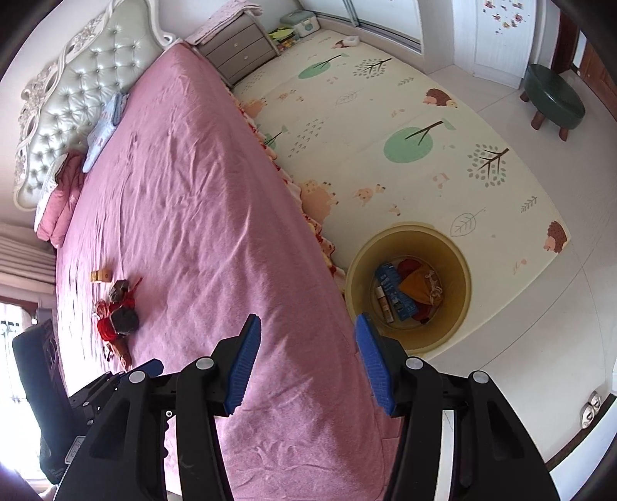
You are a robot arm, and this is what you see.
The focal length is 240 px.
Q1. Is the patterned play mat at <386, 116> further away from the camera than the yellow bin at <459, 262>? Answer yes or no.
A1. Yes.

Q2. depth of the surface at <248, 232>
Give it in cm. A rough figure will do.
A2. Roughly 33 centimetres.

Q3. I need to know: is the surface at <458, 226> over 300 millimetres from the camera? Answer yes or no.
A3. Yes.

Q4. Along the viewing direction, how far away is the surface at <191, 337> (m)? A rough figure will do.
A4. Roughly 0.33 metres.

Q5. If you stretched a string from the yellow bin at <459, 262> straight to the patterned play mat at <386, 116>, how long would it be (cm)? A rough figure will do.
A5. Roughly 73 centimetres.

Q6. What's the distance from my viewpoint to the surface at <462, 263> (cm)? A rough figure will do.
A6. Roughly 42 centimetres.

